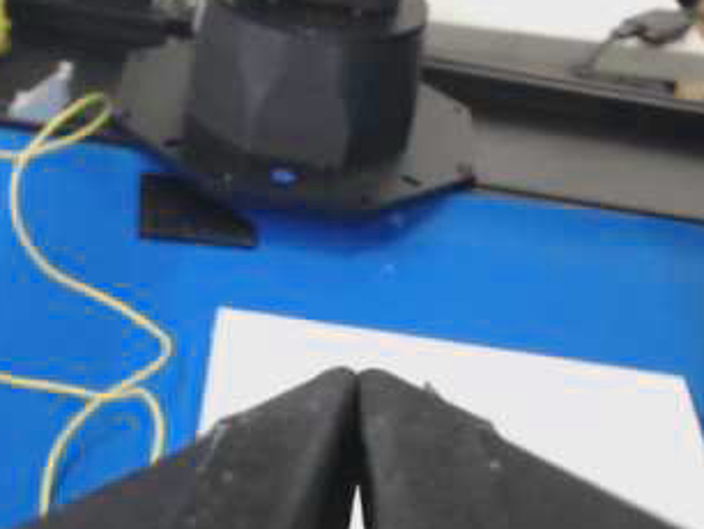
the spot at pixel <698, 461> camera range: 59 cm
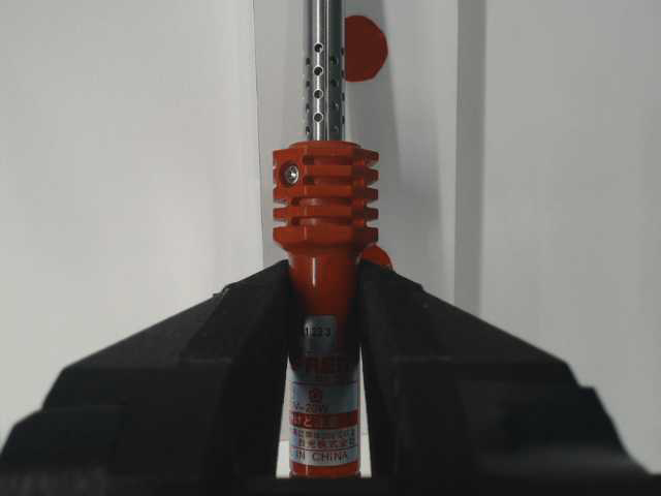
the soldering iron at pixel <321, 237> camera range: 14 cm
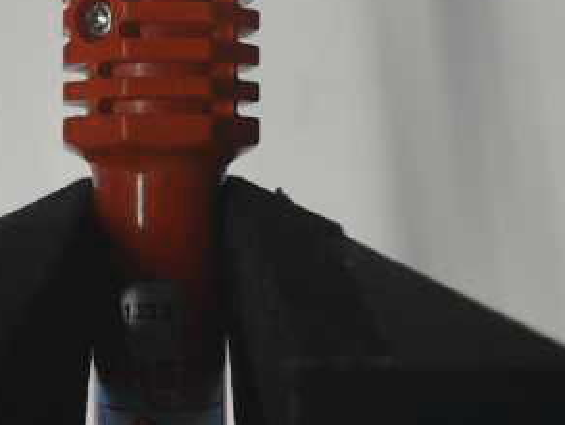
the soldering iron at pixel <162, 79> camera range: 14 cm
